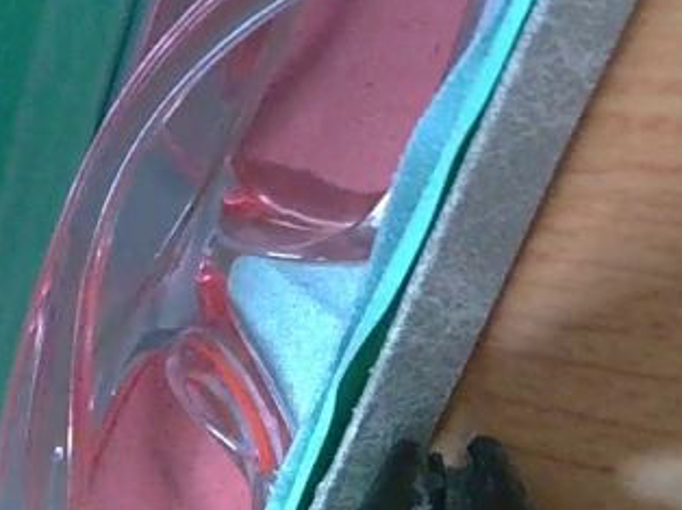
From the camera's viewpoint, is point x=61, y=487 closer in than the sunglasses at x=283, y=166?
No

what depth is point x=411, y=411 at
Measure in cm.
9.5 centimetres

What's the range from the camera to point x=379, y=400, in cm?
9.1 centimetres

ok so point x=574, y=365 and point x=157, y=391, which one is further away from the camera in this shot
Point x=157, y=391

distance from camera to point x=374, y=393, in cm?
9.0 centimetres

